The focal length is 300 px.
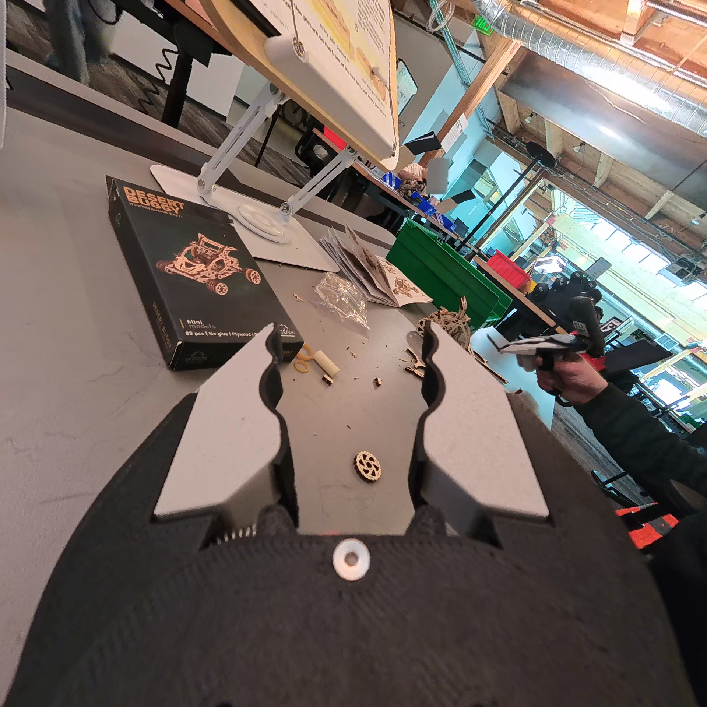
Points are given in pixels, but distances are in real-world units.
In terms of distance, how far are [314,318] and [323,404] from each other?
11.7 cm

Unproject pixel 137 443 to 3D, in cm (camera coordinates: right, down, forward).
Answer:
(-10.2, 4.2, 13.9)

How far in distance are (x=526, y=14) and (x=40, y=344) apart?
521.3cm

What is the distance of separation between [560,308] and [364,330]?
6.408 ft

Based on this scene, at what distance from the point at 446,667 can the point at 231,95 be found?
17.597 feet

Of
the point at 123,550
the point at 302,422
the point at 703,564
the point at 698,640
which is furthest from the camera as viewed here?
the point at 703,564

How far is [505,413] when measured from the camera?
0.08 metres

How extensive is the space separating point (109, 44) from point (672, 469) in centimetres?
293.2

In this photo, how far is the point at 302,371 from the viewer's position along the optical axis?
245 mm

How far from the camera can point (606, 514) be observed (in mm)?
59

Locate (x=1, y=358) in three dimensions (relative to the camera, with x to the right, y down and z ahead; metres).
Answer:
(-0.157, 0.002, 0.132)

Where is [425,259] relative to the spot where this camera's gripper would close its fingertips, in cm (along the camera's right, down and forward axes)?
(16.3, -19.6, 51.9)

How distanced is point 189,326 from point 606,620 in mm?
197

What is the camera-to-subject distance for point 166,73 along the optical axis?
3.38 m

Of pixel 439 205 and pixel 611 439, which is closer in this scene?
pixel 611 439

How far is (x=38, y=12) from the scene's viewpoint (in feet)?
8.71

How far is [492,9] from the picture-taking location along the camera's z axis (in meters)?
3.35

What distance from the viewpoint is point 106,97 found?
0.42 metres

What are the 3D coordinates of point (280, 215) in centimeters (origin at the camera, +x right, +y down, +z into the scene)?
(-11.4, -21.5, 46.2)

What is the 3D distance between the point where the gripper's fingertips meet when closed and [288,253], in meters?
0.28

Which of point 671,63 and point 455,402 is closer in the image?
point 455,402

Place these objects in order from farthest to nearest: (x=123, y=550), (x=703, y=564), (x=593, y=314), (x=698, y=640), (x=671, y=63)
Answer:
(x=671, y=63)
(x=593, y=314)
(x=703, y=564)
(x=698, y=640)
(x=123, y=550)

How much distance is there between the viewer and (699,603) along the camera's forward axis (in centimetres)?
26.4

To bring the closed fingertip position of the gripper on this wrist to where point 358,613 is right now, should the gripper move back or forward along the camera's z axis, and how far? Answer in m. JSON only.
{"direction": "back", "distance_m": 0.108}

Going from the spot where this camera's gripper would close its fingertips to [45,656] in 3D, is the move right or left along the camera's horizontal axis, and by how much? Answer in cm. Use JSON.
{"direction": "left", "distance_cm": 4.4}

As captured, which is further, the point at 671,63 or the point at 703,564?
the point at 671,63

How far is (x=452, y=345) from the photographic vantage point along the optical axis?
0.11 metres
